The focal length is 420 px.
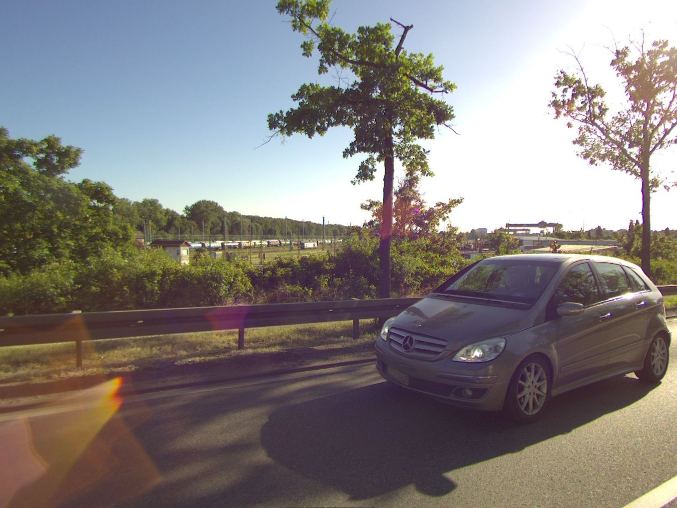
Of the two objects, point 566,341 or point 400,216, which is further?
point 400,216

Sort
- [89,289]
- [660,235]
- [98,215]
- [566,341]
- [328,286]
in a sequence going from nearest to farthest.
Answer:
[566,341], [89,289], [328,286], [98,215], [660,235]

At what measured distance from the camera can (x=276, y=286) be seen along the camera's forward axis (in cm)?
1049

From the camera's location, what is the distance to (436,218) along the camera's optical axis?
1758 centimetres

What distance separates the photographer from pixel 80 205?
40.7ft

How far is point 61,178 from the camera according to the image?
46.4ft

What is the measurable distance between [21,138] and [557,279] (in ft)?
48.2

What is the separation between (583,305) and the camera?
4537 millimetres

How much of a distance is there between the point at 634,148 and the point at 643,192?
149 centimetres

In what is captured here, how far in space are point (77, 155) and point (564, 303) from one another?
51.7ft

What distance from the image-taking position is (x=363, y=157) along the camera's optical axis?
27.7 feet

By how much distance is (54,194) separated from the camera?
39.9ft

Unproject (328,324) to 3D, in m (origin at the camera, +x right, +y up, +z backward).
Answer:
(-0.19, -1.31, -8.06)

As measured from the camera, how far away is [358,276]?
1166 cm

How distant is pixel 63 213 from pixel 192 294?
23.1 feet

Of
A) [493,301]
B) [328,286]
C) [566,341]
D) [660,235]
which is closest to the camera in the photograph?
[566,341]

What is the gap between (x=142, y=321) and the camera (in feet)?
16.3

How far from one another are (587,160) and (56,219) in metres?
19.1

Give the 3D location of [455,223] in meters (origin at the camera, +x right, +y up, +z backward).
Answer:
(4.49, 1.11, -16.03)

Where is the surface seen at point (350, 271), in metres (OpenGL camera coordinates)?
(0.35, -0.50, -11.84)

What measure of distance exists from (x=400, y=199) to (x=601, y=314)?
1078cm

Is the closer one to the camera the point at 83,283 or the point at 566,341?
the point at 566,341

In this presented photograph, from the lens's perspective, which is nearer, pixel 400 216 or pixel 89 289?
pixel 89 289
